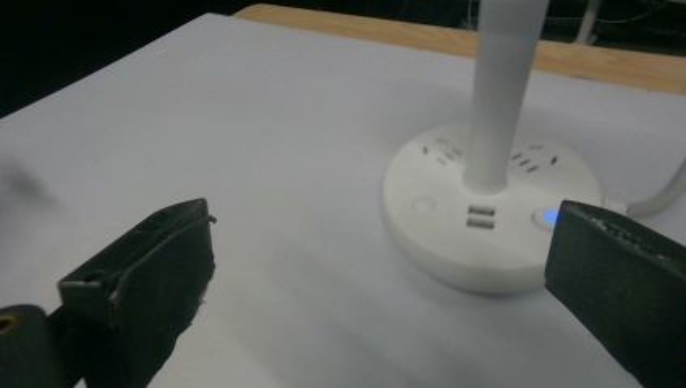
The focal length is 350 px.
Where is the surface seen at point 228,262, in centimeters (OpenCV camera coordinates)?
(-7.3, 4.5, 22.7)

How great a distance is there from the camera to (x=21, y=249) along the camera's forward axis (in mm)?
267

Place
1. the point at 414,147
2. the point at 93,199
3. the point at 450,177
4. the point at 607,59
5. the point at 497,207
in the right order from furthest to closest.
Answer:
the point at 607,59, the point at 93,199, the point at 414,147, the point at 450,177, the point at 497,207

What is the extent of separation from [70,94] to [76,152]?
0.511ft

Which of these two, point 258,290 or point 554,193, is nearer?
point 554,193

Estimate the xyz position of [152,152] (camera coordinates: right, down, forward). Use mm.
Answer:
(-177, -38, 328)

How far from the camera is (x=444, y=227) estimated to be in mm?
183

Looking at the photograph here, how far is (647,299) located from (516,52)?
0.105 m

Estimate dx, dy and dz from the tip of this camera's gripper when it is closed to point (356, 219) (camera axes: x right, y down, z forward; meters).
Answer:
(0.001, 0.010, 0.122)

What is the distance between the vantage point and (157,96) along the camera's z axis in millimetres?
404

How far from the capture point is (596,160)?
0.233m

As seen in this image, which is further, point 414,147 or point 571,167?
point 414,147

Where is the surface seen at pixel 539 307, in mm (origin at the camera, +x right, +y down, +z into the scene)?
(99, 58, 176)

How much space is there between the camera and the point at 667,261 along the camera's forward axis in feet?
0.204

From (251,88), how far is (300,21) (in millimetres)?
213

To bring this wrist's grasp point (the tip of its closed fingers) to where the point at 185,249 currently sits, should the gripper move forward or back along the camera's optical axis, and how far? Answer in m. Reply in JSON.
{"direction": "back", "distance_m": 0.038}

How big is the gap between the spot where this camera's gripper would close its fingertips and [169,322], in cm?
6.4

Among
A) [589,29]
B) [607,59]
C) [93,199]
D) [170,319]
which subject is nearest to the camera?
[170,319]

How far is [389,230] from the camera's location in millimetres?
202

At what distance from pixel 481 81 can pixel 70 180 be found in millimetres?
352

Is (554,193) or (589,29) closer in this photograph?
(554,193)

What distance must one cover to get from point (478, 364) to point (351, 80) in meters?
0.280

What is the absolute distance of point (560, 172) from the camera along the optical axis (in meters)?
0.194

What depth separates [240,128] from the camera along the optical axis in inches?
12.99

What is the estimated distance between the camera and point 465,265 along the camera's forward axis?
0.554ft

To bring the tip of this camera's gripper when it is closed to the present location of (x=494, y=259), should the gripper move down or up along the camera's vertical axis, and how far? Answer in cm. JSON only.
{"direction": "down", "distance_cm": 2.5}

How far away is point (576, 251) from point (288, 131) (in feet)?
0.870
